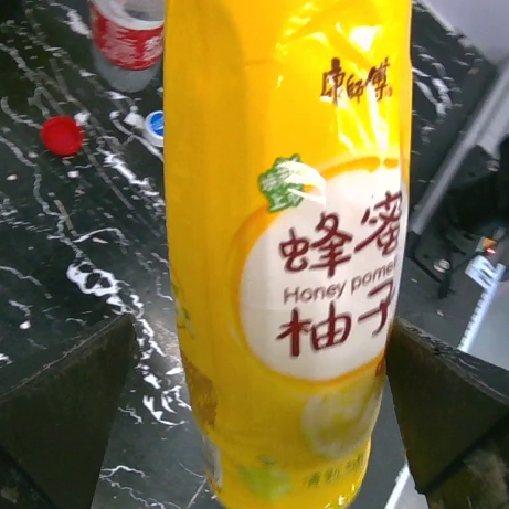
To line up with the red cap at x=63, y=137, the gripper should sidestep left.
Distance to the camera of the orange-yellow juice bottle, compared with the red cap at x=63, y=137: closer.
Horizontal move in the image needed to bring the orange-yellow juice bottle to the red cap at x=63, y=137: left.
